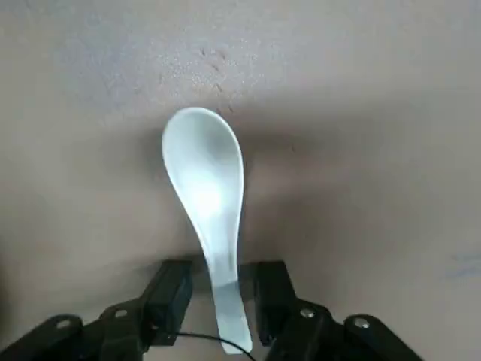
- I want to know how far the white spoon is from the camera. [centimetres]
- 13.7 cm.
